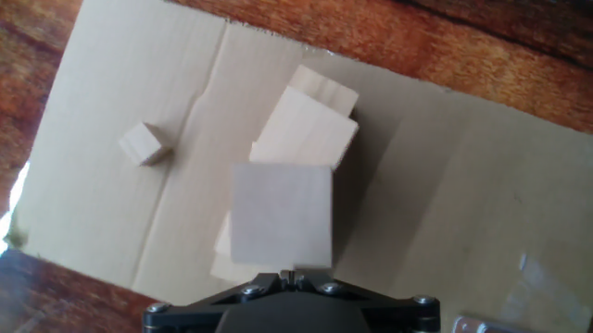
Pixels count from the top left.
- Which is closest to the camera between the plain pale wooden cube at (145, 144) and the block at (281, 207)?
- the block
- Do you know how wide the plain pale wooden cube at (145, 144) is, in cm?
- 3.7 centimetres
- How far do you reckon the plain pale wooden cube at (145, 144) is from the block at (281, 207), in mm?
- 204 millimetres
